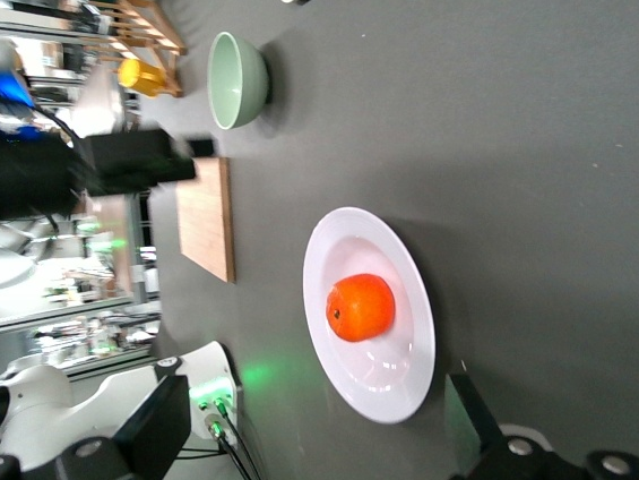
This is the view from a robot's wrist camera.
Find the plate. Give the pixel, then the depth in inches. (x=398, y=380), 16.6 inches
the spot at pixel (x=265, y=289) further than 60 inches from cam no
